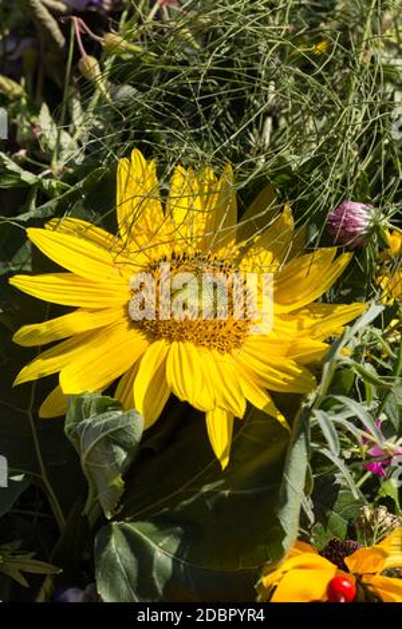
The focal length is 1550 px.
So how far away from us is the sunflower center disc in this picture?
Answer: 0.647 m from the camera.
how much behind the broad heart-shaped leaf @ column 194, row 517 is the green seed pod @ column 119, row 46
Answer: 0.113 m more distance.
Give me the depth of the sunflower @ column 188, row 335.
Answer: Close to 0.641 m.
Please give distance of the green seed pod @ column 119, row 46 from the broad heart-shaped leaf @ column 194, row 517.
Answer: That's roughly 0.241 m.
In this image, is pixel column 395, row 285 over 0.33 m away from the camera?
Answer: yes
Estimate how far from the lens pixel column 231, row 503 is.
Answer: Estimated at 0.623 m.
Tell me how far it is between pixel column 327, row 153 and the sunflower center disc @ column 192, row 301.
Answer: About 0.105 m.
I want to know how far pixel column 231, row 503 is from the sunflower @ column 188, row 335.
Answer: About 0.072 m.
